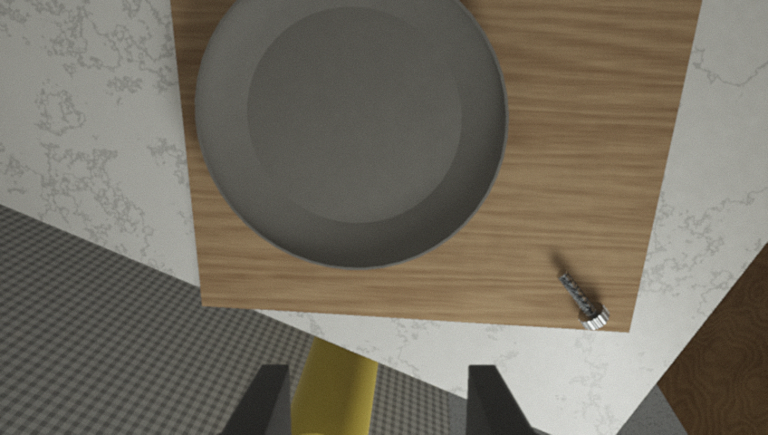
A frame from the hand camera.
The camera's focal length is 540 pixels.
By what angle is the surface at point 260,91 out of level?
about 0 degrees

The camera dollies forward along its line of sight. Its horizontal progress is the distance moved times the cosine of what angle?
about 69 degrees

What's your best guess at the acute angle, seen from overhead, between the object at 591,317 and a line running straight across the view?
about 51 degrees

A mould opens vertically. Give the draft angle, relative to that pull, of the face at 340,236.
about 64 degrees

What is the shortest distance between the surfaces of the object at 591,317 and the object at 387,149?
about 9.2 centimeters

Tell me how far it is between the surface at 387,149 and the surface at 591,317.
about 21.7 centimeters

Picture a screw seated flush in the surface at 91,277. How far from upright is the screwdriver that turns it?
about 90 degrees

